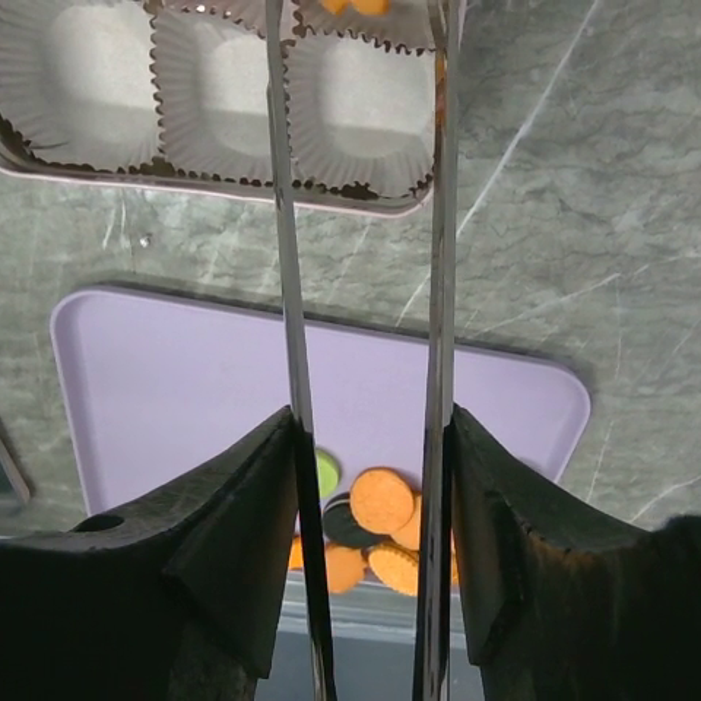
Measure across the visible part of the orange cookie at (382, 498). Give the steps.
True size ≈ 4.4 cm
Endpoints: (382, 468), (382, 533)
Size in the image = 533 - 468 = 65 px
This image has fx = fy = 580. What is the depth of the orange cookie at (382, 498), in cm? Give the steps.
Depth = focal length × true size / size in the image = 580 × 4.4 / 65 = 39.3 cm
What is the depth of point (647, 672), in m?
0.039
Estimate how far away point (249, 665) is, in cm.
9.5
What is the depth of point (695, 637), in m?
0.033
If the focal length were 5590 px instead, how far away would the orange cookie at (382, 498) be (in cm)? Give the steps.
Depth = focal length × true size / size in the image = 5590 × 4.4 / 65 = 378.4 cm
